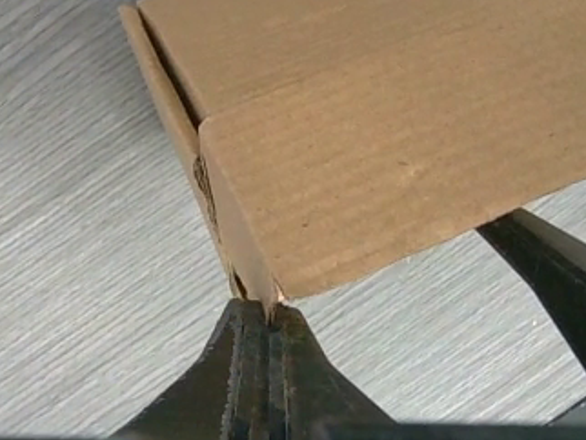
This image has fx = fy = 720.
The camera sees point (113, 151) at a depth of two hundred forty-seven millimetres.
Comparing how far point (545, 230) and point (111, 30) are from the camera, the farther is point (111, 30).
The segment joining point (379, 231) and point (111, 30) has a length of one hundred forty-six millimetres.
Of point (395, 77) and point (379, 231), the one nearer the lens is point (379, 231).
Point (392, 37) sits one hundred fifty-nine millimetres from the camera.
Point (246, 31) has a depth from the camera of one hundred eighty-one millimetres.
